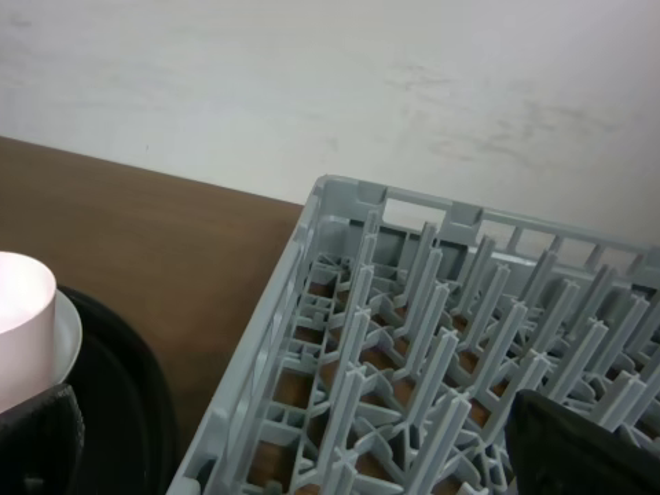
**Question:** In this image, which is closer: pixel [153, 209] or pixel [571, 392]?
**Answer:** pixel [571, 392]

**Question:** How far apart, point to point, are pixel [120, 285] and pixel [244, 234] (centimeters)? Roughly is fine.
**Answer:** 17

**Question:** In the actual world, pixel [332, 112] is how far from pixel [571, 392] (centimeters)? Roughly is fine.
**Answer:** 40

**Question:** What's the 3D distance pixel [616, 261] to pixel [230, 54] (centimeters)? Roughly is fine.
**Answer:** 50

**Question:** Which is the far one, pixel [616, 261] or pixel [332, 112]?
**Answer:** pixel [332, 112]

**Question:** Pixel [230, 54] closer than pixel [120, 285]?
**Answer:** No

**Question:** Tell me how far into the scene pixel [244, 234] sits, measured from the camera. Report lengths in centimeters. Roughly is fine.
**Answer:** 53

